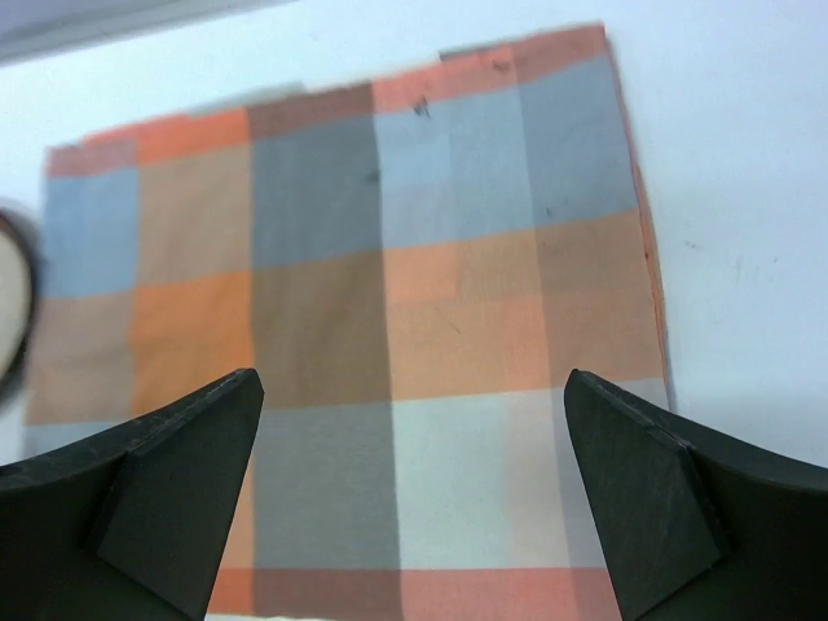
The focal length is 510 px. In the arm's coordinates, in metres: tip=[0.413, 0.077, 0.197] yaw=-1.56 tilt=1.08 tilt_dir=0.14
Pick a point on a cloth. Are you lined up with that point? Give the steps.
Cloth: at (415, 245)
Going straight down, the gripper lands at: (483, 399)
Offset right in the image ≈ -0.043 m
Offset up in the image ≈ 0.104 m
Image right, in the arm's axes = (cos(yaw), sin(yaw)) = (cos(-1.56), sin(-1.56)) = (0.011, -1.000)
Image up, in the arm's axes = (-sin(yaw), cos(yaw)) = (1.000, 0.011)
Move = offset right × image right + offset up × image up = -0.043 × (0.011, -1.000) + 0.104 × (1.000, 0.011) = (0.104, 0.044) m
New position = tip + move = (0.413, 0.077) + (0.104, 0.044) = (0.517, 0.121) m
Length of the move = √(0.104² + 0.044²) = 0.113 m
Lined up (within 0.02 m)? 0.113 ≥ 0.02, so no
